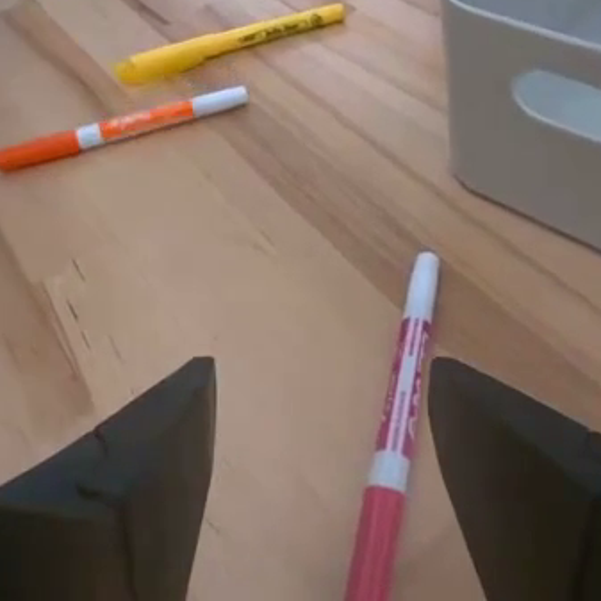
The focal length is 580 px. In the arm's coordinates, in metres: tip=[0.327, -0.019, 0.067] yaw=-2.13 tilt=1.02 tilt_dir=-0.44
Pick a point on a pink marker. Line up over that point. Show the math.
Pink marker: pixel (382, 502)
Spot straight below the gripper: (360, 502)
Offset right in the picture ≈ 0.006 m
Offset up in the picture ≈ -0.001 m
Picture right, in the arm's axes = (cos(yaw), sin(yaw)) = (cos(-2.13), sin(-2.13)) = (-0.531, -0.848)
Picture up, in the arm's axes = (-sin(yaw), cos(yaw)) = (0.848, -0.531)
Move = offset right * picture right + offset up * picture up = 0.006 * (-0.531, -0.848) + (-0.001) * (0.848, -0.531) = (-0.004, -0.005) m
Goal = tip + move = (0.327, -0.019) + (-0.004, -0.005) = (0.323, -0.024) m
Length of the move = sqrt((-0.004)^2 + (-0.005)^2) = 0.006 m
Already lined up (within 0.02 m)? 0.006 < 0.02, so yes
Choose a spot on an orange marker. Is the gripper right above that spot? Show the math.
Orange marker: pixel (54, 147)
Spot straight below the gripper: (360, 502)
Offset right in the picture ≈ -0.140 m
Offset up in the picture ≈ 0.184 m
Picture right, in the arm's axes = (cos(yaw), sin(yaw)) = (cos(-2.13), sin(-2.13)) = (-0.531, -0.848)
Picture up, in the arm's axes = (-sin(yaw), cos(yaw)) = (0.848, -0.531)
Move = offset right * picture right + offset up * picture up = -0.140 * (-0.531, -0.848) + 0.184 * (0.848, -0.531) = (0.230, 0.021) m
Goal = tip + move = (0.327, -0.019) + (0.230, 0.021) = (0.557, 0.002) m
Length of the move = sqrt(0.230^2 + 0.021^2) = 0.231 m
Lined up (within 0.02 m)? 0.231 >= 0.02, so no
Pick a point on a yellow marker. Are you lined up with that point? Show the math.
Yellow marker: pixel (177, 57)
Spot straight below the gripper: (360, 502)
Offset right in the picture ≈ -0.080 m
Offset up in the picture ≈ 0.245 m
Picture right, in the arm's axes = (cos(yaw), sin(yaw)) = (cos(-2.13), sin(-2.13)) = (-0.531, -0.848)
Picture up, in the arm's axes = (-sin(yaw), cos(yaw)) = (0.848, -0.531)
Move = offset right * picture right + offset up * picture up = -0.080 * (-0.531, -0.848) + 0.245 * (0.848, -0.531) = (0.250, -0.062) m
Goal = tip + move = (0.327, -0.019) + (0.250, -0.062) = (0.577, -0.081) m
Length of the move = sqrt(0.250^2 + (-0.062)^2) = 0.258 m
Lined up (within 0.02 m)? 0.258 >= 0.02, so no
